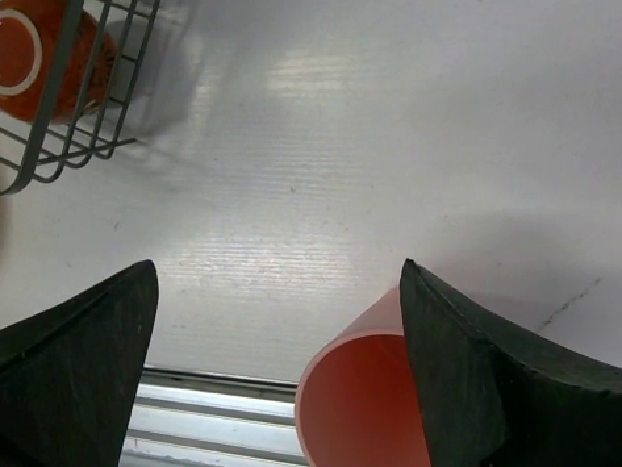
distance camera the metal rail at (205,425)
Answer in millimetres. Approx. 398 millimetres.
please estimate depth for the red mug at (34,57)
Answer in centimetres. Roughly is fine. Approx. 29 centimetres.
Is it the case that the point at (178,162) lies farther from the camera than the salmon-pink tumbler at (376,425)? Yes.
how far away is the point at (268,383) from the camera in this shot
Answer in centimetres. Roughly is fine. Approx. 38 centimetres.
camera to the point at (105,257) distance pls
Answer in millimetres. Approx. 400 millimetres.
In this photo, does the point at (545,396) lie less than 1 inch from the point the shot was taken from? No.
